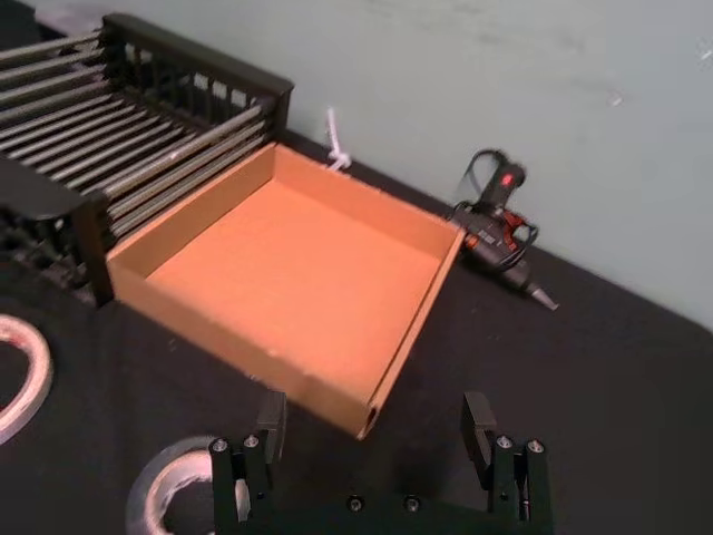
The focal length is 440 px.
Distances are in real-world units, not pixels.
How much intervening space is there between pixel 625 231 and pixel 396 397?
0.986ft

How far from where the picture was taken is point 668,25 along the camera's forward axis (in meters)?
0.330

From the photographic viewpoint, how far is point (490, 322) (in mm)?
366

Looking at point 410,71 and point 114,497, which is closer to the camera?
point 114,497

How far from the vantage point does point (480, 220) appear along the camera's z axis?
39.8 centimetres

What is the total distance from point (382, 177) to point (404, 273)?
0.150m

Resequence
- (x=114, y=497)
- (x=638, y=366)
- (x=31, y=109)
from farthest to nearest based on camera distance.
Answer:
1. (x=31, y=109)
2. (x=638, y=366)
3. (x=114, y=497)

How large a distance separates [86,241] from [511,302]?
1.072 ft

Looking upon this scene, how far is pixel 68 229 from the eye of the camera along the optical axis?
24.6 centimetres

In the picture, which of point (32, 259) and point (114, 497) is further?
point (32, 259)

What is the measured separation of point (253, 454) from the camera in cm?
14.9

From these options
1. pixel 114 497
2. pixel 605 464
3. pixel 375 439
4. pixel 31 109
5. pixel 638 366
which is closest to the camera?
pixel 114 497

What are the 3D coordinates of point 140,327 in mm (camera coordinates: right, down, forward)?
(-146, 36, 293)

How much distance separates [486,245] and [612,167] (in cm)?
14.1

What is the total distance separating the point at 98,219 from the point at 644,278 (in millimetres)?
489

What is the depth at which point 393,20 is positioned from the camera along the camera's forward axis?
41.4cm

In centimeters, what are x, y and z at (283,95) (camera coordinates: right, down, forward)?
(-6.8, -16.1, 39.3)

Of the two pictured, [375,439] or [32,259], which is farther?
[32,259]

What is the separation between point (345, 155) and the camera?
0.485m

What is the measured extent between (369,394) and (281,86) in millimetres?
282

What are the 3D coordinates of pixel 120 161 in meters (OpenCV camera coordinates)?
(-0.213, -0.101, 0.388)

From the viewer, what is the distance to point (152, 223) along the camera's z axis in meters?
0.306

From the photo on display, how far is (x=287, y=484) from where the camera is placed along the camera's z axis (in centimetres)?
24.3
